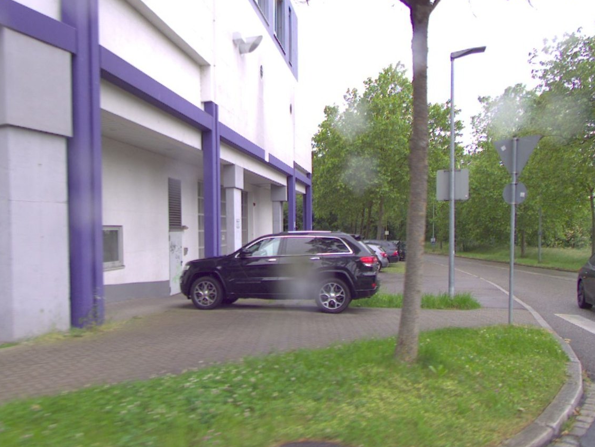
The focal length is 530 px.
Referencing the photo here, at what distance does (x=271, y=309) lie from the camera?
11800mm

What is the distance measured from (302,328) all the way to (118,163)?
25.6 ft

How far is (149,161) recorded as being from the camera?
52.1 feet

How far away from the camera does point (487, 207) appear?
182 feet

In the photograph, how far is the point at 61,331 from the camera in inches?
306

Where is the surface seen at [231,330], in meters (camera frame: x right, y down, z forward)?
(-1.06, 1.66, 8.36)

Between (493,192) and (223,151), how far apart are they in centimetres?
3680

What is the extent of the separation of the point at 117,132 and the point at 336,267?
647cm

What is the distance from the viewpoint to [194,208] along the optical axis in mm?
19683

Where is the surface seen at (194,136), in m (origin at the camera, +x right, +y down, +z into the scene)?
(-2.90, -2.36, 14.61)

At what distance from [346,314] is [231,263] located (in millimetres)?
2865

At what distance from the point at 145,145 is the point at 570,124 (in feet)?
79.2

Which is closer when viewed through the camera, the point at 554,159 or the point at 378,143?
the point at 554,159

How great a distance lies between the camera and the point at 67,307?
8001 mm

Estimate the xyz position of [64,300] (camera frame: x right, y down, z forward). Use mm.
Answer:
(-3720, 1177, 7949)

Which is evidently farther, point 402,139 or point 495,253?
point 495,253

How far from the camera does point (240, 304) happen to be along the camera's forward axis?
12740 mm

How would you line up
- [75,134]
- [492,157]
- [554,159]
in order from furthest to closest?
[492,157], [554,159], [75,134]

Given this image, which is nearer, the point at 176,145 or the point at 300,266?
the point at 300,266

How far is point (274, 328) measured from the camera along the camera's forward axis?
346 inches

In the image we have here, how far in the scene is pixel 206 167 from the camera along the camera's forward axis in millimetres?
15119

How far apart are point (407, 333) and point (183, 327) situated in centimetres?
358

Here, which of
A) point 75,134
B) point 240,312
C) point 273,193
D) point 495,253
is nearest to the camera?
point 75,134
